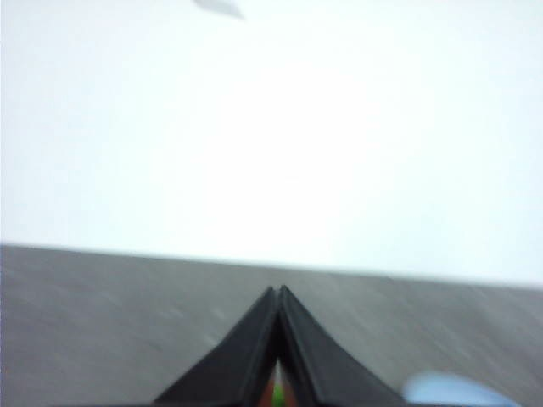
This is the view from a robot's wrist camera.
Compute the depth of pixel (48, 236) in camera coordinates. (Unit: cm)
72.0 centimetres
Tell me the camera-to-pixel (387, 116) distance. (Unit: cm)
82.0 centimetres
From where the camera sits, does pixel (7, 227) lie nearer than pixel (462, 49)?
yes
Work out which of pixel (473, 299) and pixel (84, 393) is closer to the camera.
pixel (84, 393)
